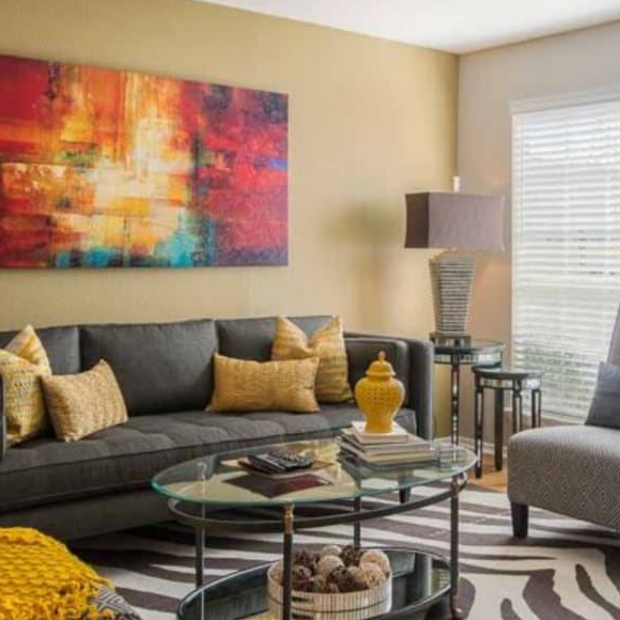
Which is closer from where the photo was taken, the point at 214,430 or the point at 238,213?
the point at 214,430

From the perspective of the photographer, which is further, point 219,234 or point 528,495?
point 219,234

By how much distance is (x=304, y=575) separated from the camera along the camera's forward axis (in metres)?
2.95

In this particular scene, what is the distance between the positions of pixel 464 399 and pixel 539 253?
3.38 ft

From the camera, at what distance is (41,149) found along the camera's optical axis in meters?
4.20

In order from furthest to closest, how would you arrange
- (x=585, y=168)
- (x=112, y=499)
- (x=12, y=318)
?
(x=585, y=168) > (x=12, y=318) > (x=112, y=499)

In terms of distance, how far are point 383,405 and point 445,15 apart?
2.65 metres

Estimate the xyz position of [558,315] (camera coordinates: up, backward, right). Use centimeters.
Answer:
(-3, -553, 144)

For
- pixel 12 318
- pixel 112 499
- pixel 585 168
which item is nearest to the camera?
pixel 112 499

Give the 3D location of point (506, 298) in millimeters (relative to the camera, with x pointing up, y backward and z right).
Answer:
(73, -5822, 1198)

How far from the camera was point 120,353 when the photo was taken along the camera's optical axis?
423 cm

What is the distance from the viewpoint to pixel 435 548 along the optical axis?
3899mm

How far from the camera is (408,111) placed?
5745 mm

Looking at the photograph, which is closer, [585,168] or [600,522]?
[600,522]

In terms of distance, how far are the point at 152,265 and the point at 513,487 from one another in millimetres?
1974

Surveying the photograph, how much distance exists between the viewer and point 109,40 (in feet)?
14.5

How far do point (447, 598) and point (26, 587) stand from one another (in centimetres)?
159

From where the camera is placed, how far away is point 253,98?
4.95 m

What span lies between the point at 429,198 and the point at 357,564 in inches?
102

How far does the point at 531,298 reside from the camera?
5694mm

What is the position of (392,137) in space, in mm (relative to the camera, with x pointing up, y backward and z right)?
(1046, -5670, 501)

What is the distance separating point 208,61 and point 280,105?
481 millimetres

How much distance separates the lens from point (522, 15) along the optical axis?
4997mm
